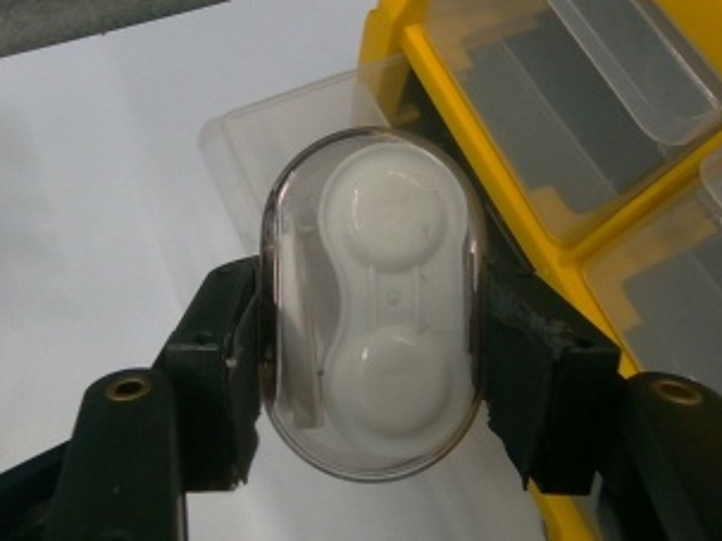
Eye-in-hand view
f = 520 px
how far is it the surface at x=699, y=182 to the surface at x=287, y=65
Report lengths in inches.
about 11.6 in

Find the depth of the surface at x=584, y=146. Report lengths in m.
about 0.169 m

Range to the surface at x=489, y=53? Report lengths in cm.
about 20.0 cm

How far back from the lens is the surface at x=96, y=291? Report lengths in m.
about 0.286 m

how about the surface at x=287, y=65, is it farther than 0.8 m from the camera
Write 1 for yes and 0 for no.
0

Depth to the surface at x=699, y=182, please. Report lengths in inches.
about 5.4 in

